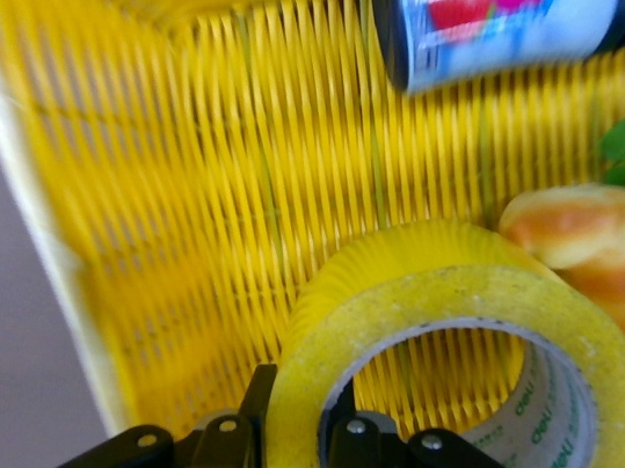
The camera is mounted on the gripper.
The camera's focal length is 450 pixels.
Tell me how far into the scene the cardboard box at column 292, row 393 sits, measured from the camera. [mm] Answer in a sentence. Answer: I can't find the cardboard box in this picture.
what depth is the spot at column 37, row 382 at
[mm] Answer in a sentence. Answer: From the lens, the spot at column 37, row 382 is about 219 mm away.
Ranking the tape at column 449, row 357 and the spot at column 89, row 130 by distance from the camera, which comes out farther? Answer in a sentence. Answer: Of the tape at column 449, row 357 and the spot at column 89, row 130, the more remote from the camera is the tape at column 449, row 357.
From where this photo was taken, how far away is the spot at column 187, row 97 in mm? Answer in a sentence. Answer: Relative to the camera, the spot at column 187, row 97 sits at a depth of 176 mm.
